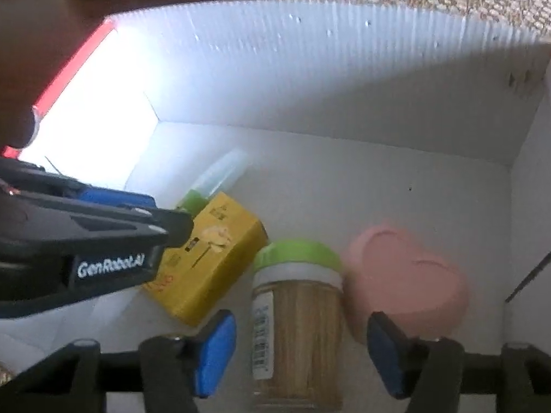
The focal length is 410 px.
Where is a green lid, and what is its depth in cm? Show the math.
Pixel: (299, 252)
Edges: (256, 255), (338, 256)
Apparent span = sqrt((338 - 256)**2 + (256 - 255)**2) = 82 px
Physical span ~ 3.9 cm
Depth = focal length * physical span / apparent span = 410 * 3.9 / 82 = 19.5 cm
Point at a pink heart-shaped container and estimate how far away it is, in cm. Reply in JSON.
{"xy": [408, 285], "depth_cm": 19.7}
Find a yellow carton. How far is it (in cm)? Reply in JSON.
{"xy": [209, 274], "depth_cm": 20.3}
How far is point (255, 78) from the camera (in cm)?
24.7
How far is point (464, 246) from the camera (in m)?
0.226
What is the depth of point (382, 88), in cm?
22.8
